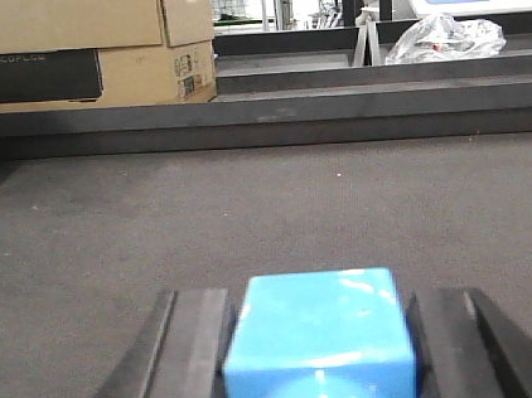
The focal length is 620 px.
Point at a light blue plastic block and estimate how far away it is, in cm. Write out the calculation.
Pixel: (319, 368)
Edge pixels: (226, 383), (415, 377)
Size in the image = sqrt((415 - 226)^2 + (383 - 377)^2) = 189 px
Physical size ≈ 2.7 cm
Distance = focal length * physical size / size in the image = 620 * 2.7 / 189 = 8.9 cm
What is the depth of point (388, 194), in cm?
75.4
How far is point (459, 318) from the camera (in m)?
0.10
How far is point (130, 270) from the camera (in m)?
0.65
